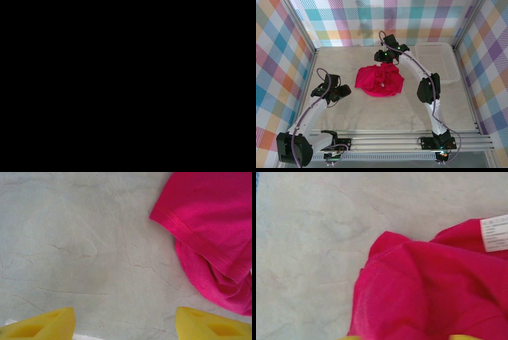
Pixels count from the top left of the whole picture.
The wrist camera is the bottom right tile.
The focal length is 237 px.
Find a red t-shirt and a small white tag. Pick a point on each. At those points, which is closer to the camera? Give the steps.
Red t-shirt: pixel (464, 312), depth ≈ 18.3 cm
Small white tag: pixel (500, 232), depth ≈ 20.8 cm
Compare the depths: 18.3 < 20.8
Closer: red t-shirt
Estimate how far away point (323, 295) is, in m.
0.362
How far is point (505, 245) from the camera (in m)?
0.207
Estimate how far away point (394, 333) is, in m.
0.182
